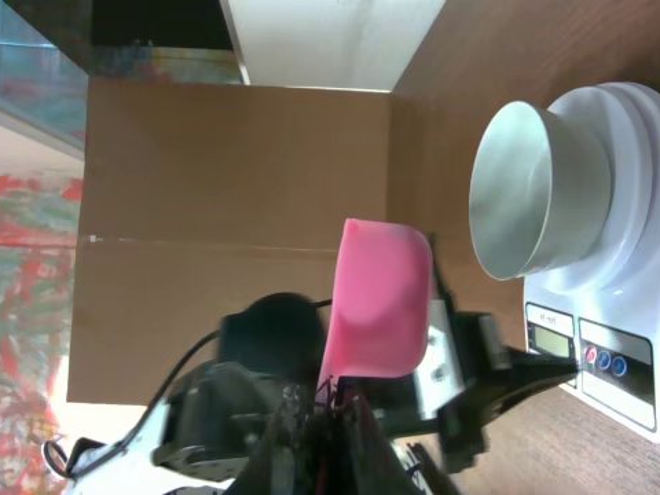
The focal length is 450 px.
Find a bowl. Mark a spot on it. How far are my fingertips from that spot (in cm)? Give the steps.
Where the fingertips would meet: at (332, 410), depth ~ 9.5 cm
Bowl: at (519, 204), depth ~ 35.4 cm
Ahead = object depth - fingertip depth = 35.4 - 9.5 = 25.9 cm
Right of the fingertips ~ 14.8 cm
Down from the fingertips ~ -6.9 cm
Straight-line distance = sqrt(ahead**2 + right**2 + down**2) = sqrt(25.9**2 + 14.8**2 + (-6.9)**2) = 30.6 cm
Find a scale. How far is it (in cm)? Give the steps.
Pixel: (604, 304)
Edge pixels: (602, 410), (615, 83)
Size in the image = sqrt((615 - 602)**2 + (410 - 83)**2) = 327 px
True size ~ 21.5 cm
Depth = focal length * true size / size in the image = 450 * 21.5 / 327 = 29.6 cm
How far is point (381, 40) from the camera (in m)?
0.866
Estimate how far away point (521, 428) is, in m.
0.430
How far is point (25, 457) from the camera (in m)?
2.513
